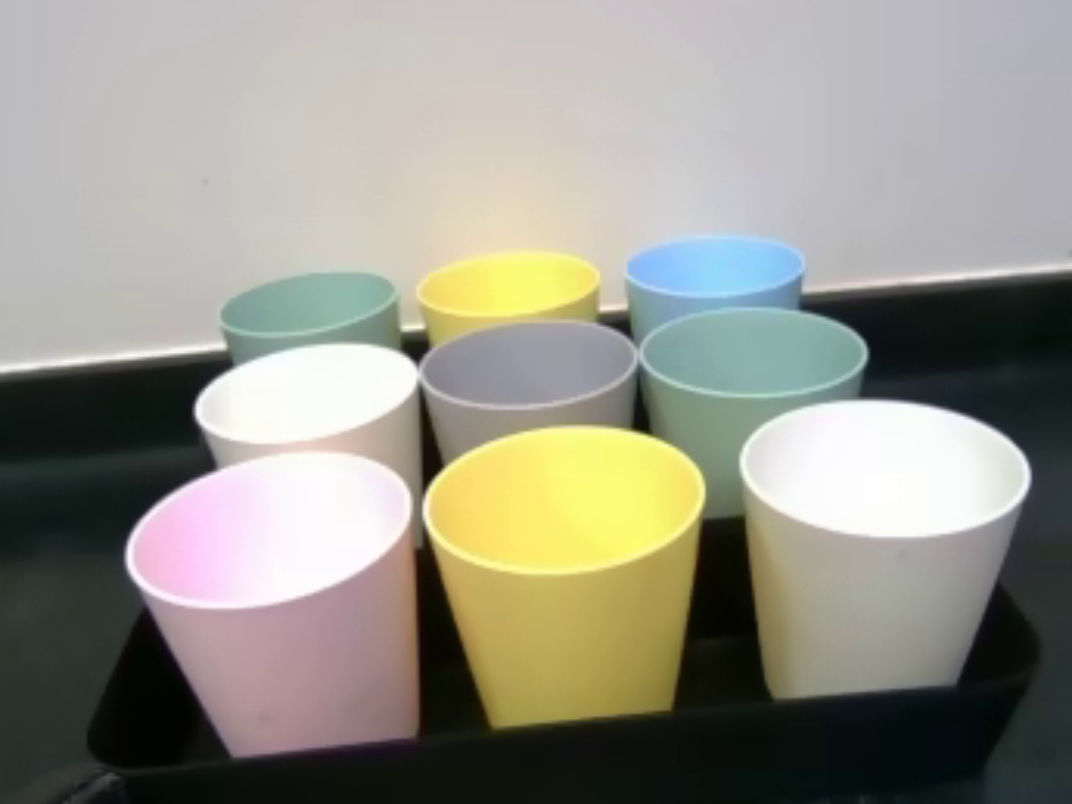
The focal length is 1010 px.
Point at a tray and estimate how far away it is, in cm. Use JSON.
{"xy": [741, 749], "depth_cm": 27.1}
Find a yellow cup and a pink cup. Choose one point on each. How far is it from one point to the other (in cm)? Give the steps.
Yellow cup: pixel (567, 504), depth ≈ 29.7 cm
Pink cup: pixel (271, 547), depth ≈ 28.6 cm
Offset across the image ≈ 8.5 cm
Depth offset = 29.7 - 28.6 = 1.1 cm
Total distance = √(offset across the image² + depth offset²) = √(8.5² + 1.1²) = 8.6 cm
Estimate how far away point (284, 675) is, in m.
0.25
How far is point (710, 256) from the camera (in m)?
0.44
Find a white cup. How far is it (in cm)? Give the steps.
Position in the image: (884, 482)
Edges: (879, 401), (903, 686)
Apparent span = √((903 - 879)² + (686 - 401)²) = 286 px
Actual span ≈ 8.3 cm
Depth = focal length × actual span / apparent span = 1010 × 8.3 / 286 = 29.3 cm
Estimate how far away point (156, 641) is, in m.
0.32
